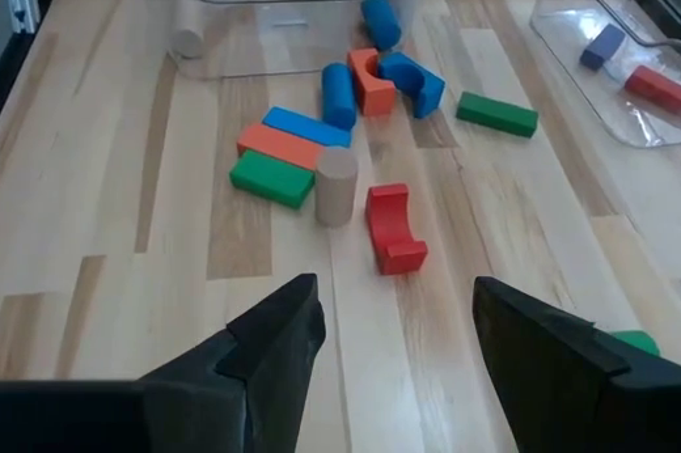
Query: What is the Euclidean distance from the gripper fingertips to the blue block at (283, 119) in cm? Leave out the unit.
Result: 29.4
Query: What is the Euclidean distance from the gripper fingertips to the wood cylinder at (335, 173) in cm? Leave out the unit.
Result: 18.5
